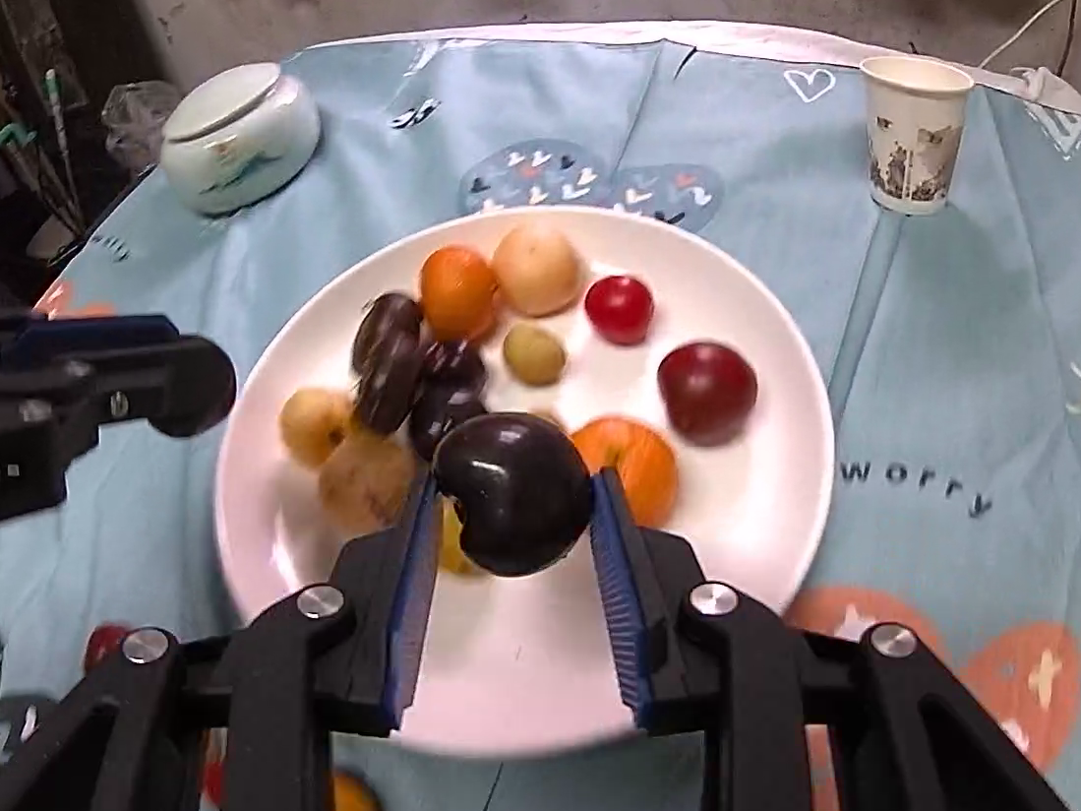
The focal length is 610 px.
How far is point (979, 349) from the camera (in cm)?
23.2
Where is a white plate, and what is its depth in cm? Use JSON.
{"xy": [518, 674], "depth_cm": 18.7}
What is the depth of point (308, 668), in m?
0.064
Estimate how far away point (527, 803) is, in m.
0.159
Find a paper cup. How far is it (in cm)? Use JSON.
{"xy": [918, 97], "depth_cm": 25.1}
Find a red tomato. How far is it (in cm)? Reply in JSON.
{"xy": [617, 306], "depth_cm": 26.3}
